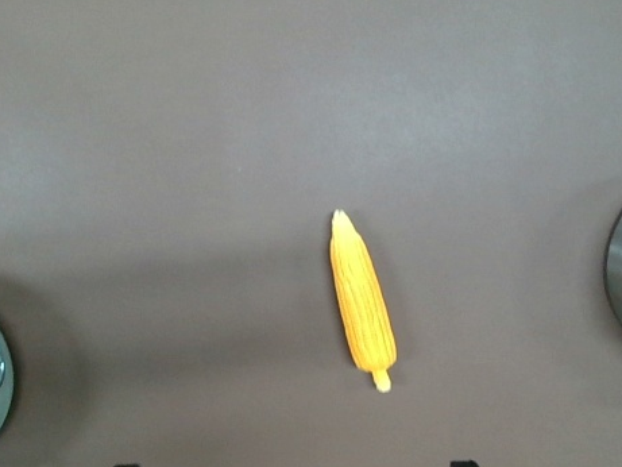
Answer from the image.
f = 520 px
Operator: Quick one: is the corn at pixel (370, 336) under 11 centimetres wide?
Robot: Yes
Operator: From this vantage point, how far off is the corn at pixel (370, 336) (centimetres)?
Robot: About 56.1 centimetres.
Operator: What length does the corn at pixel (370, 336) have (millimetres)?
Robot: 214 millimetres end to end.
